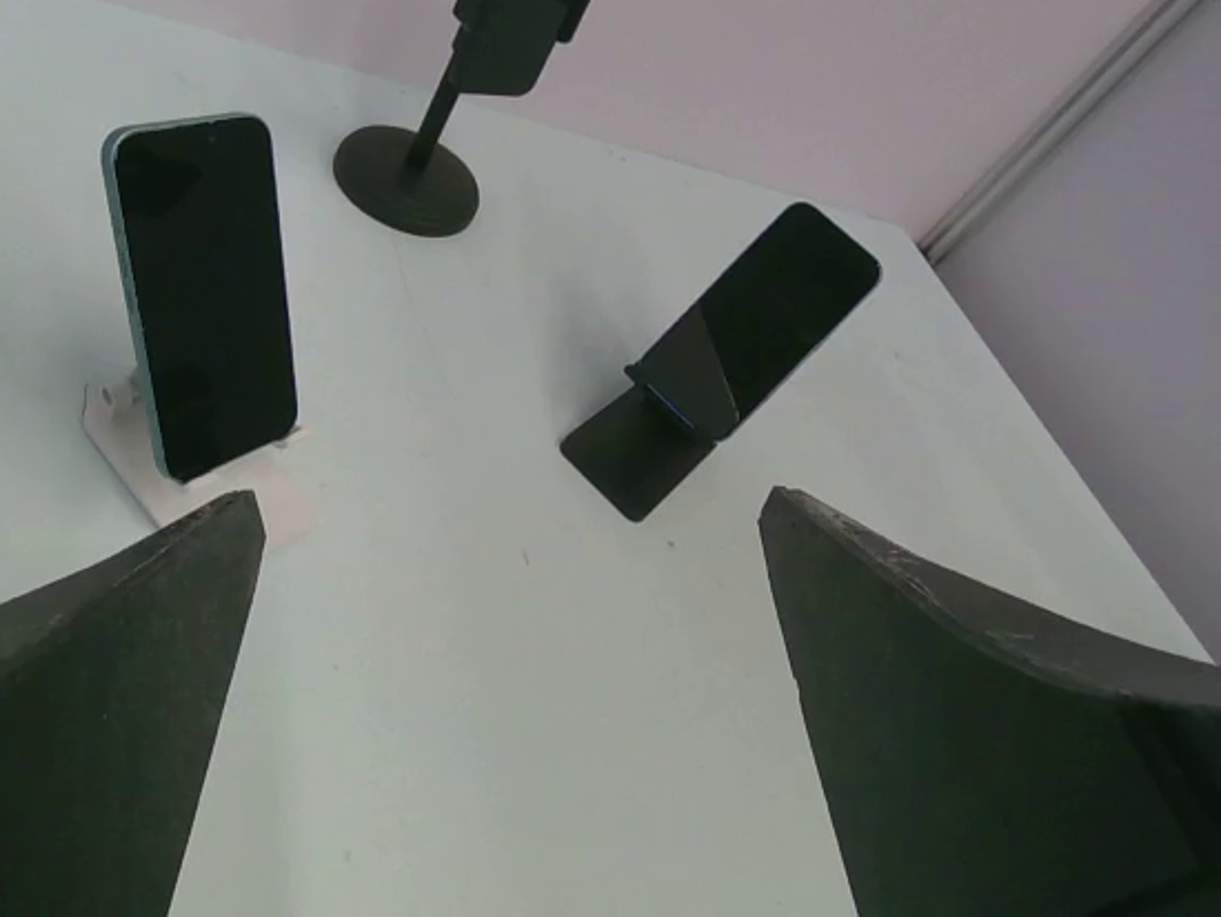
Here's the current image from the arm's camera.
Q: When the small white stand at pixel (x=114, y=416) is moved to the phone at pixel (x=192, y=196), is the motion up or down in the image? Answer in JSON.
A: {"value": "up"}
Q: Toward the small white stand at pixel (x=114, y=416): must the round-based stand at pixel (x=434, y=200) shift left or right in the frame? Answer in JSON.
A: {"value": "left"}
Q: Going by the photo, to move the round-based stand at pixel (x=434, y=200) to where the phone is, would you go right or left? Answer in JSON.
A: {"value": "left"}
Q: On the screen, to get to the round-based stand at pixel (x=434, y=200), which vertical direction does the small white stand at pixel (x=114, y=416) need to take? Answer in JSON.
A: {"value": "up"}
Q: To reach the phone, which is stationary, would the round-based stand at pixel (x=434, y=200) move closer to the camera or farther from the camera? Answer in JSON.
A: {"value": "closer"}
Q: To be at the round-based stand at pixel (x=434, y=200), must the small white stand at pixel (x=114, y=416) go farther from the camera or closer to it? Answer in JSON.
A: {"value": "farther"}
